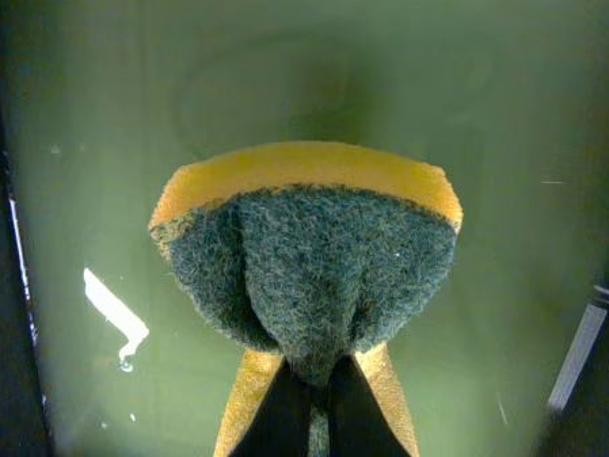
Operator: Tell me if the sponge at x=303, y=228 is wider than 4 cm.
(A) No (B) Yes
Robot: B
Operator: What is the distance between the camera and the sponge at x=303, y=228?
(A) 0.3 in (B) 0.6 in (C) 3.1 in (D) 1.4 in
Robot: C
